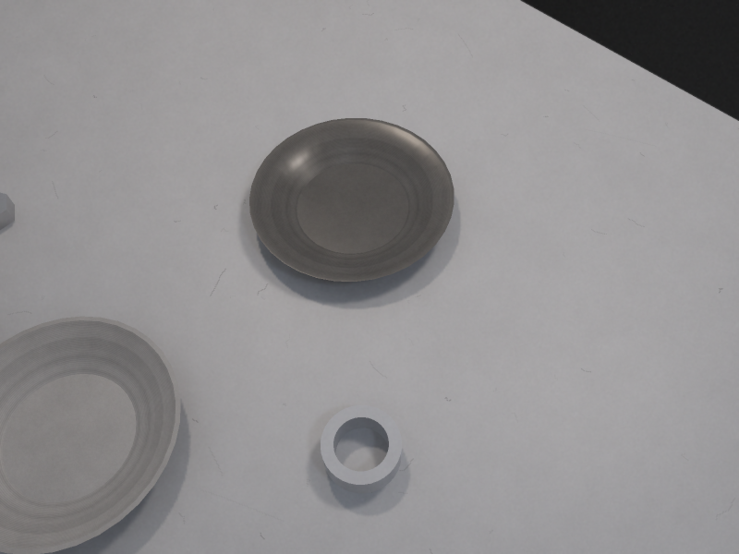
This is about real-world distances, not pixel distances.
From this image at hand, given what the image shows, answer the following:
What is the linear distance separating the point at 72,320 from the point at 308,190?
18.5 centimetres

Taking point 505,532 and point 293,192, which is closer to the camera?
point 505,532

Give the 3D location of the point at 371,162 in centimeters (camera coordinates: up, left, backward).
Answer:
(8.6, -0.2, -53.8)

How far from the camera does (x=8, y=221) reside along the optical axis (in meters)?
0.522

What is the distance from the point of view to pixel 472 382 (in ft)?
1.476

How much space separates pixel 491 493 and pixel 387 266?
0.518 ft

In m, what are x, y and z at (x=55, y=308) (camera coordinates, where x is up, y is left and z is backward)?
(-0.022, 0.213, -0.486)

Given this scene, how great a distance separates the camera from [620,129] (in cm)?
55.4

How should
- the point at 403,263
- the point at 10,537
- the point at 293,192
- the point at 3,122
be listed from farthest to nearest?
the point at 3,122 → the point at 293,192 → the point at 403,263 → the point at 10,537

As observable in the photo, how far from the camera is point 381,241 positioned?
502 mm

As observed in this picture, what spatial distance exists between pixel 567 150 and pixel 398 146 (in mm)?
130

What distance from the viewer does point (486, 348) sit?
1.515ft

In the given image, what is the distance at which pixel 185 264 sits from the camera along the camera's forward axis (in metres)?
0.502

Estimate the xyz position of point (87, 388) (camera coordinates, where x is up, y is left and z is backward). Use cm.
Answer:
(-7.0, 17.8, -45.1)

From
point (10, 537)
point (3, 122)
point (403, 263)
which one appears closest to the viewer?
point (10, 537)

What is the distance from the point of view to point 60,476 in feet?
1.386

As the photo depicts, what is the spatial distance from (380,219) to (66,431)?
247 millimetres

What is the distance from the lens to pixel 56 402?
0.447 m

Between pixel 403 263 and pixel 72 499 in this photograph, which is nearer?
pixel 72 499

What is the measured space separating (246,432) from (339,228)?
158 mm

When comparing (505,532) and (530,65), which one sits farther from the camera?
(530,65)

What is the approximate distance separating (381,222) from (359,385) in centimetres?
12.3

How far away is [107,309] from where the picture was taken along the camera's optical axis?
48.5cm
